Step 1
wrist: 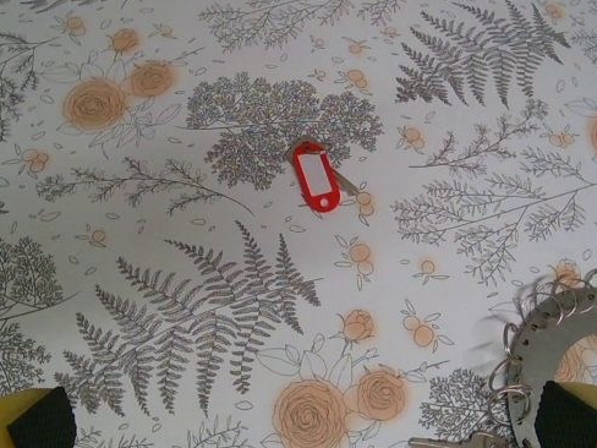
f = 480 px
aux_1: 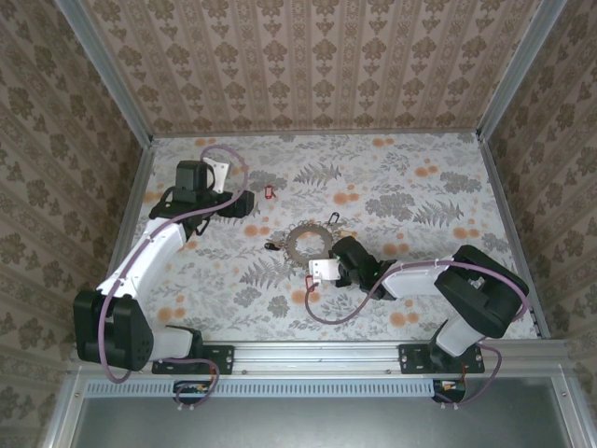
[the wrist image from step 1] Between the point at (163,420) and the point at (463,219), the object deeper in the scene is the point at (463,219).
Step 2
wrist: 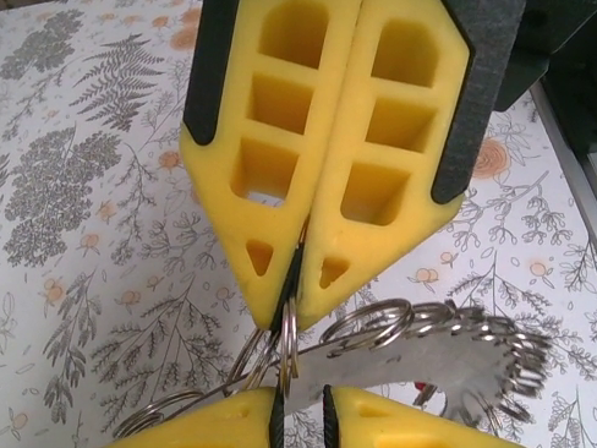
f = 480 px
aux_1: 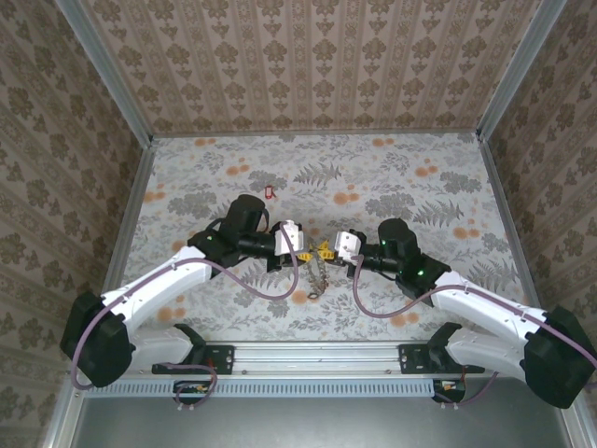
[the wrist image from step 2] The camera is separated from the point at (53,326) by 33.0 cm.
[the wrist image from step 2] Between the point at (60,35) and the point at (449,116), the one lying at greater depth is the point at (60,35).
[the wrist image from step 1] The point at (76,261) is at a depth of 27.4 cm.
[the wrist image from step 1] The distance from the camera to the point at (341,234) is 29.6 cm.
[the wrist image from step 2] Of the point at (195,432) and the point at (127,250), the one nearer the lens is the point at (195,432).
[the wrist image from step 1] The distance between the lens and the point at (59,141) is 30.2 cm.
